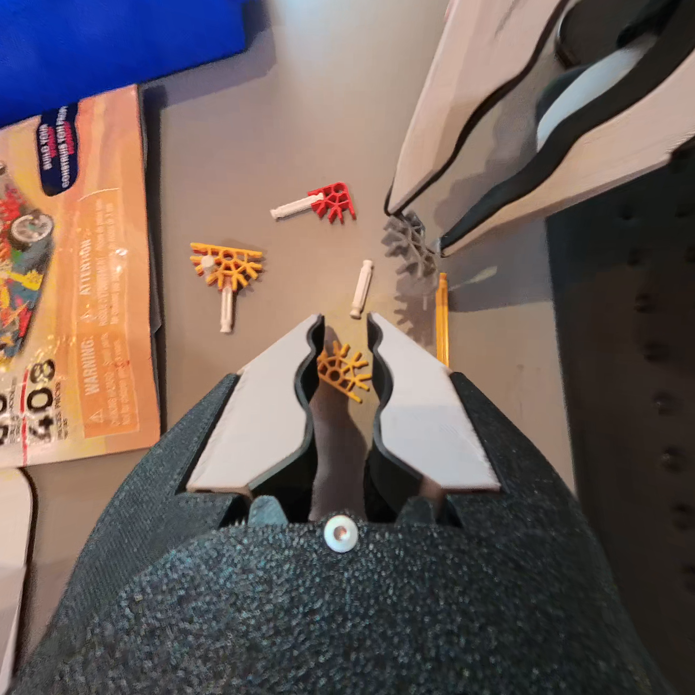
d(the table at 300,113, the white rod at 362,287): 13.0 centimeters.
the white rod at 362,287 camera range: 16.4 centimeters.
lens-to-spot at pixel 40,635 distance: 15.9 centimeters.
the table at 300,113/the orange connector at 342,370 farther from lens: The table.
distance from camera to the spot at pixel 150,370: 16.7 centimeters.
